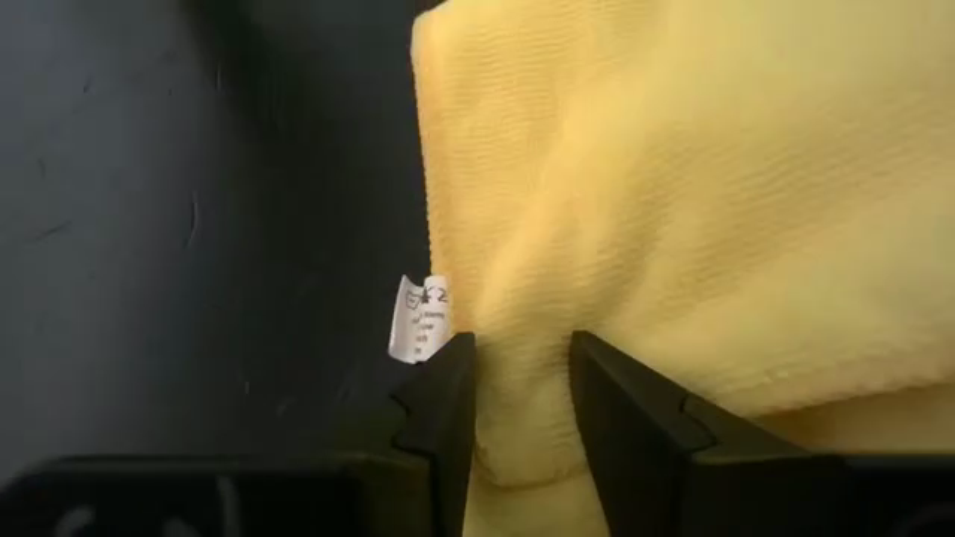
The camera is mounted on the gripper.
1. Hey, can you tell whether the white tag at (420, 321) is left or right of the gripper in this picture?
left
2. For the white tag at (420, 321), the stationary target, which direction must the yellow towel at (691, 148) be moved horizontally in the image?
left
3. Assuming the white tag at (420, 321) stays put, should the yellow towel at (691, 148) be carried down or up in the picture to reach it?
down
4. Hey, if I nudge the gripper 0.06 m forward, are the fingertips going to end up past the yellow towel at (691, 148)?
yes
